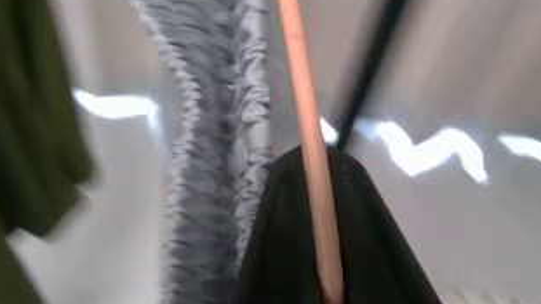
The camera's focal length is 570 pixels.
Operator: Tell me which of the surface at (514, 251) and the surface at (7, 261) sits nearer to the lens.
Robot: The surface at (7, 261)
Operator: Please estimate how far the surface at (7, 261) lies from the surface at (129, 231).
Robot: Approx. 636mm
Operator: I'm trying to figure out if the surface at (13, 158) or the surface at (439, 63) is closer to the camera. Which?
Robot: The surface at (13, 158)
